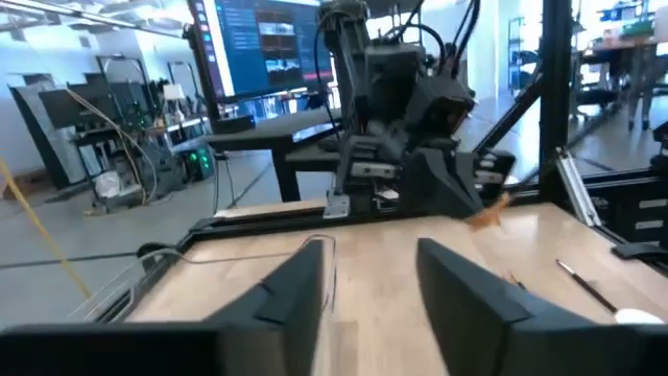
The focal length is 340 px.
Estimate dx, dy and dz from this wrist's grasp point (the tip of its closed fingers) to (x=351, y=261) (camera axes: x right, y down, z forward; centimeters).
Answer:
(1.3, 9.5, 44.3)

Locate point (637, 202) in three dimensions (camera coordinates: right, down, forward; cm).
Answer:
(56.4, 2.0, 62.7)

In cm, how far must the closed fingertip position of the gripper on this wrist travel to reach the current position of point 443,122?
25.3

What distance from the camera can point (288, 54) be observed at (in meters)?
1.378

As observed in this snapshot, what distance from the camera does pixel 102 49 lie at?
460.7 cm

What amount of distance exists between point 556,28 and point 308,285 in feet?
2.176

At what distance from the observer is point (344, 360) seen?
360 millimetres

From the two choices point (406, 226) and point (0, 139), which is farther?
point (0, 139)

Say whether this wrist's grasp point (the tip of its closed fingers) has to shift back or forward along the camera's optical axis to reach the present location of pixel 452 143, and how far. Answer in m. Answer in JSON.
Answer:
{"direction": "forward", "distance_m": 0.221}

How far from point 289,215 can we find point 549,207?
51.5 cm

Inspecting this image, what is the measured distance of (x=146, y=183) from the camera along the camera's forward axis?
445.4 centimetres

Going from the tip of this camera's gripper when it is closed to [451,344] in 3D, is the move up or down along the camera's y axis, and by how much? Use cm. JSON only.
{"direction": "down", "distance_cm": 1.8}

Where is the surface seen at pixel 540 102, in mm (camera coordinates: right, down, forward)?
(367, -160, 605)

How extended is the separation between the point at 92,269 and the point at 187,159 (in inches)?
97.44

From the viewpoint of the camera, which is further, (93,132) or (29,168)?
(29,168)

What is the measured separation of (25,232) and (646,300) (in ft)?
16.413

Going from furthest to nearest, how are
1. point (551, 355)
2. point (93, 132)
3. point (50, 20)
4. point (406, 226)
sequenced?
point (50, 20)
point (93, 132)
point (406, 226)
point (551, 355)

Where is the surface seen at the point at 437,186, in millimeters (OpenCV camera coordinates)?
(87, -4, 293)

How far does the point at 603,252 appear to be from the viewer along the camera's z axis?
47.3cm

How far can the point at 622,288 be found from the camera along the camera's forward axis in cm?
39.8

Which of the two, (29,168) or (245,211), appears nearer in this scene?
(245,211)

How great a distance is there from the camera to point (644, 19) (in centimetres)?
365.5

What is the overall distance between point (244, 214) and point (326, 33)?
0.439 m

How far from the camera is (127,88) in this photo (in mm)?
4361

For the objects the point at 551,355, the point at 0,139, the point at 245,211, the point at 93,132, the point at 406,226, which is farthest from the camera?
the point at 0,139

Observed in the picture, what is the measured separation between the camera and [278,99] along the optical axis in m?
1.365

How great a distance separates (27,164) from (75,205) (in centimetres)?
136.1
